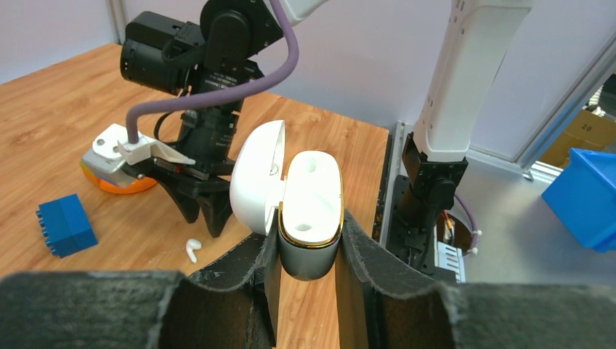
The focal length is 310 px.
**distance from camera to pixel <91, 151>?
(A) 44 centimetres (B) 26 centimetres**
B

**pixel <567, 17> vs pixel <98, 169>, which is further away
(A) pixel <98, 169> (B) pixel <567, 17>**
B

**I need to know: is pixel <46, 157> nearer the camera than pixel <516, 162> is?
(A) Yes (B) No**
A

